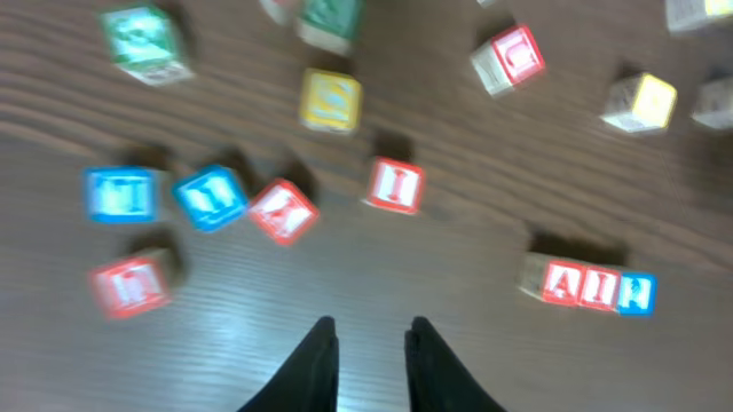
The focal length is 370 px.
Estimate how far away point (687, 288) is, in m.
0.320
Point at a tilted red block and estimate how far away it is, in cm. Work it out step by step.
Pixel: (281, 211)
Edge pixels: (262, 191), (304, 233)
Size in the image = √((304 - 262)² + (233 - 191)²) = 59 px
True size ≈ 3.6 cm
Distance from the camera = focal length · true size / size in the image = 370 · 3.6 / 59 = 22.6 cm
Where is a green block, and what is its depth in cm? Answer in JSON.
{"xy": [143, 41], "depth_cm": 20.7}
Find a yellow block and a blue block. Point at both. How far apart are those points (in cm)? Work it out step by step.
Yellow block: pixel (331, 100), depth ≈ 22.7 cm
Blue block: pixel (211, 196), depth ≈ 21.8 cm
Difference across the image ≈ 9.1 cm
Depth difference = 22.7 - 21.8 = 0.9 cm
Straight-line distance = √(difference across the image² + depth difference²) = √(9.1² + 0.9²) = 9.1 cm
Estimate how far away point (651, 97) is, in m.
0.266
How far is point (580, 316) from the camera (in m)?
0.303
